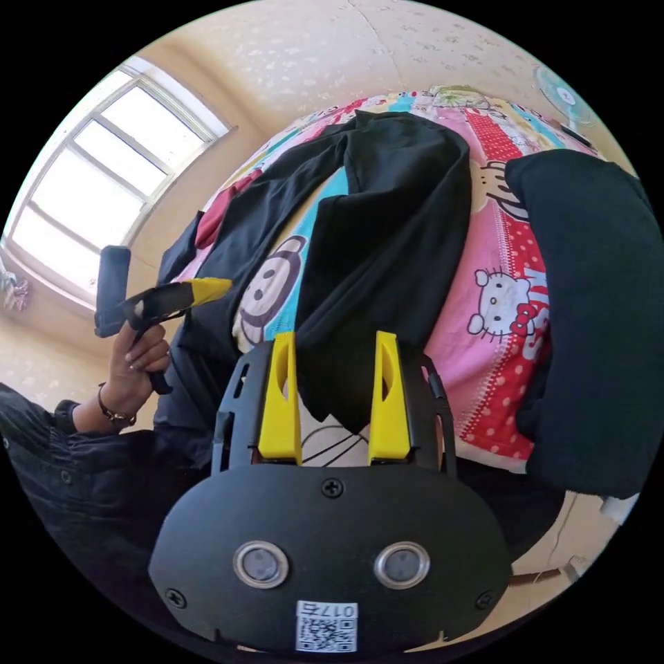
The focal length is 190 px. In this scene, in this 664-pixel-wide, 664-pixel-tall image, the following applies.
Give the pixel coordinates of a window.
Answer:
[104, 187]

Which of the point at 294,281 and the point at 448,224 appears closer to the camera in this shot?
the point at 448,224

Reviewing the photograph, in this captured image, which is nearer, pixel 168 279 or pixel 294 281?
pixel 294 281

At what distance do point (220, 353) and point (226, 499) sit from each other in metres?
0.397

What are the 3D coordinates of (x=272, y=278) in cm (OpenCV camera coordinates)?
(-10.1, -9.9, 29.8)

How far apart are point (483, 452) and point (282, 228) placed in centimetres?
46.8

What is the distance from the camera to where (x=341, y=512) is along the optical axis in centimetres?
3.9

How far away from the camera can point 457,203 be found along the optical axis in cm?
20.0

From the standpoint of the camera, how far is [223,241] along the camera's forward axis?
1.446 ft

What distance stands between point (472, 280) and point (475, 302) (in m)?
0.028

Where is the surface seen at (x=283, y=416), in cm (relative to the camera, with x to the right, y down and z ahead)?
(-2.0, 3.0, 7.0)

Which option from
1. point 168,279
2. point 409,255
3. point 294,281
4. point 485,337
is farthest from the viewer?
point 168,279

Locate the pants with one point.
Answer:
(389, 236)

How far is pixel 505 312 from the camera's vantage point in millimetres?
150

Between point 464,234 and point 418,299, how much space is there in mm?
123

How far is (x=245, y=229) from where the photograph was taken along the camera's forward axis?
1.306ft

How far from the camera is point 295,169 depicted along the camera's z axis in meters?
0.424

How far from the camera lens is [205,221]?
1.766 feet

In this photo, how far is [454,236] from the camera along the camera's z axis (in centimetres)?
19.4

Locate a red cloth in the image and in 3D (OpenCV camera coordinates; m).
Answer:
(214, 215), at (-0.411, -0.427, 0.514)
